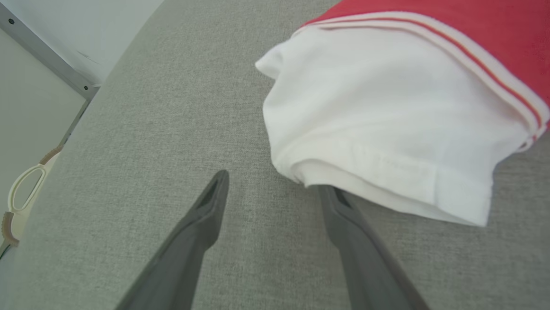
### Is the white sleeve seen at column 385, row 122 in front of point column 61, row 216, as seen from the camera?
yes

### Give the depth of point column 516, row 68 relative to the camera. No need to be exact.
9 centimetres

### In terms of distance to the camera, which is greater: point column 419, row 225 or point column 255, row 121?
point column 255, row 121

### In terms of depth, which comes first from the camera: point column 460, row 246 or point column 351, row 225?
point column 351, row 225

### What's the z-distance of point column 346, row 73 from the camera? No need to be exact.
10 centimetres

### The white sleeve seen at column 385, row 122 to point column 516, row 68, how far? No need to be exact.
6 centimetres

